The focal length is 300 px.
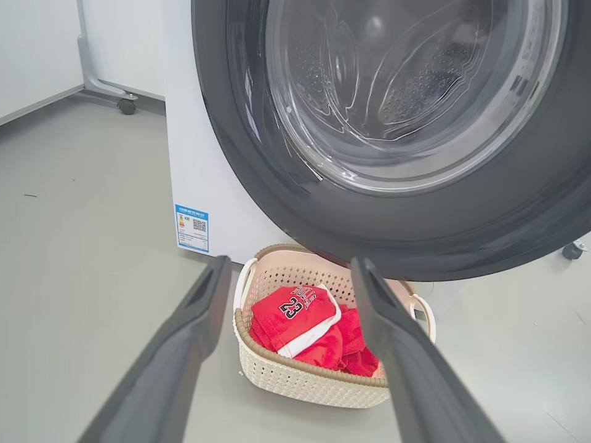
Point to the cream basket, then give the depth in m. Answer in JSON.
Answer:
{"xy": [301, 379], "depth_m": 0.395}

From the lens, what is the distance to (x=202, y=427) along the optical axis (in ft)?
1.311

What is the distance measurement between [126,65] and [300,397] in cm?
111.9

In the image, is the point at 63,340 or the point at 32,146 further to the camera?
the point at 32,146

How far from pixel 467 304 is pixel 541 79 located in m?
0.494

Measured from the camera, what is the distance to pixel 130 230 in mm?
637

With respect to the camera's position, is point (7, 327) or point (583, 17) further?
point (7, 327)

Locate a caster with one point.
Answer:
(573, 250)

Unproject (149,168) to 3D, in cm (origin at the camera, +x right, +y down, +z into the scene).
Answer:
(-39.5, -14.5, 82.4)

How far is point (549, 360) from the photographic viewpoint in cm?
56.1

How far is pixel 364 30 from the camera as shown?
1.277 ft

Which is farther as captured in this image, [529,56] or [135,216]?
[135,216]

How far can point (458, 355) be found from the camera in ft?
1.823

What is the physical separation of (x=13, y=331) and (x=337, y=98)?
588 millimetres

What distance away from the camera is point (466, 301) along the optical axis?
26.35 inches

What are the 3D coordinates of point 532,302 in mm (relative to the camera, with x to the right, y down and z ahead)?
(559, 191, 681)

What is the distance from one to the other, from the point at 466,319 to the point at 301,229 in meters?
0.455

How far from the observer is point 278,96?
423 mm

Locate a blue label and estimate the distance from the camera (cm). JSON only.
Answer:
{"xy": [191, 228], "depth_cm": 58.4}

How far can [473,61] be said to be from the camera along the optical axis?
0.384m
